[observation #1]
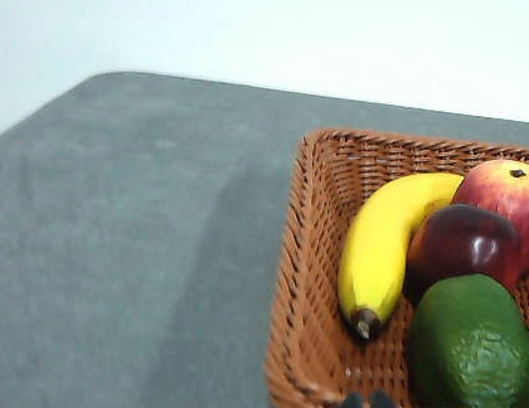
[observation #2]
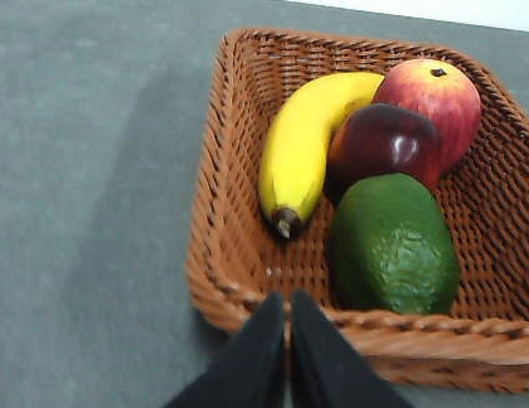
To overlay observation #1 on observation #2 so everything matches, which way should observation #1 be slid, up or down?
Up.
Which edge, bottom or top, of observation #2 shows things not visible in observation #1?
Bottom.
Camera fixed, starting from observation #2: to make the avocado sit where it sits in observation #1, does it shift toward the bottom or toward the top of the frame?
Toward the bottom.
